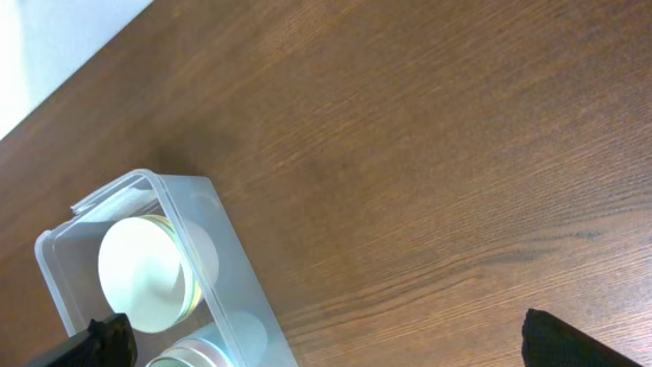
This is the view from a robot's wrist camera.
Query: Taking the spot at pixel x=367, y=58 as the closer one, how much farther is the spot at pixel x=31, y=323?
A. 43.2 centimeters
B. 94.0 centimeters
C. 19.8 centimeters
D. 204.7 centimeters
Result: C
Query: For this image, is the camera closer to the spot at pixel x=580, y=158 or not, when compared with the spot at pixel x=267, y=17?
A. Yes
B. No
Result: A
Query: Check whether the distance from the camera to the spot at pixel x=181, y=14 exceeds 76 centimeters.
A. No
B. Yes
Result: A
Query: How far is the spot at pixel x=587, y=289 from me, looking through this camera?
A. 31.6 centimeters
B. 54.8 centimeters
C. 94.9 centimeters
Result: A
Query: From the camera, how far is the spot at pixel x=86, y=170?
A. 29.2 centimeters
B. 86.3 centimeters
C. 50.2 centimeters
D. 17.0 centimeters
Result: C
Query: How far do you reckon the spot at pixel x=86, y=170 is from the spot at pixel x=367, y=58?
A. 18.9 centimeters
B. 39.5 centimeters
Result: B
